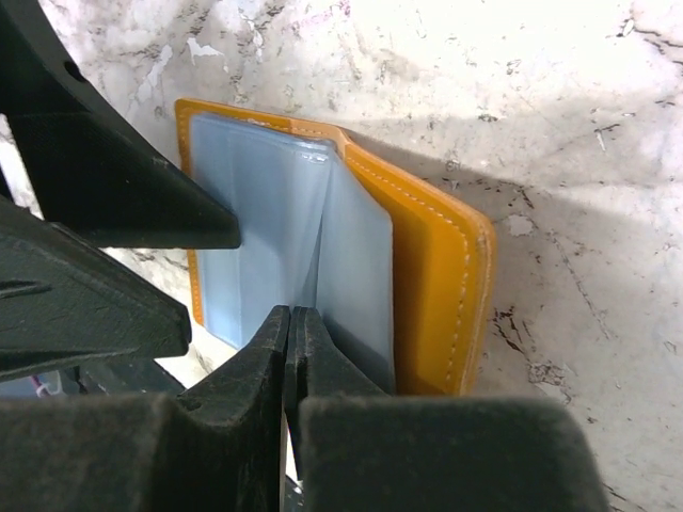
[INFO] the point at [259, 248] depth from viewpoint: 6 inches
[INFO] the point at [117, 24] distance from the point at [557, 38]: 7 inches
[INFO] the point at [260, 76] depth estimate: 6 inches
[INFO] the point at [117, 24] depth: 8 inches
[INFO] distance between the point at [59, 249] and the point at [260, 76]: 3 inches
